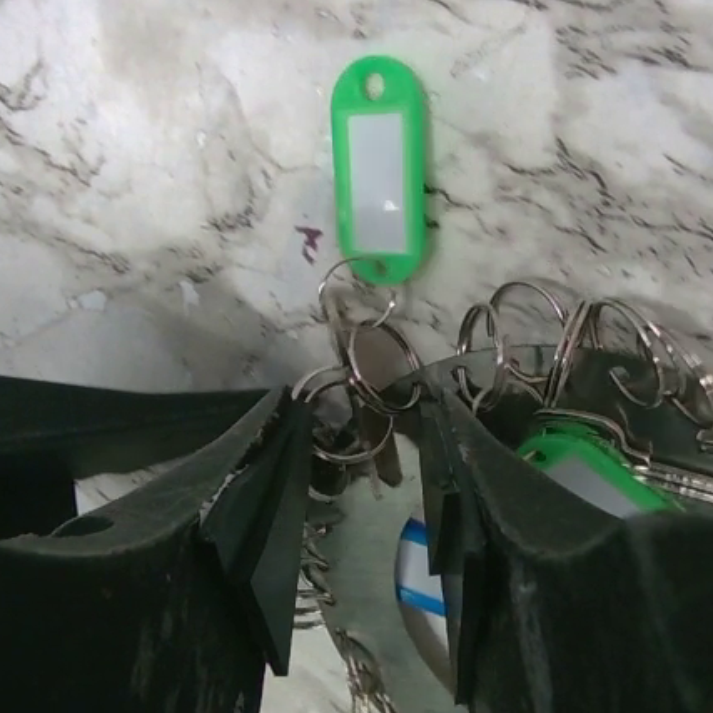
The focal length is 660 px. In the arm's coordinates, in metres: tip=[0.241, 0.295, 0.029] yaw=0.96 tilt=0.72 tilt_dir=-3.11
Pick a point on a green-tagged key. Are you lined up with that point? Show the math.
Green-tagged key: at (376, 104)
Going straight down, the gripper lands at: (394, 381)
Offset right in the image ≈ -0.001 m
Offset up in the image ≈ 0.065 m
Image right, in the arm's axes = (cos(yaw), sin(yaw)) = (cos(0.96), sin(0.96)) = (0.574, 0.819)
Image up, in the arm's axes = (-sin(yaw), cos(yaw)) = (-0.819, 0.574)
Move = offset right · image right + offset up · image up = -0.001 · (0.574, 0.819) + 0.065 · (-0.819, 0.574) = (-0.054, 0.036) m
New position = tip + move = (0.241, 0.295) + (-0.054, 0.036) = (0.187, 0.331) m
Distance to move = √((-0.054)² + 0.036²) = 0.065 m
Lined up (within 0.02 m)? 0.065 ≥ 0.02, so no
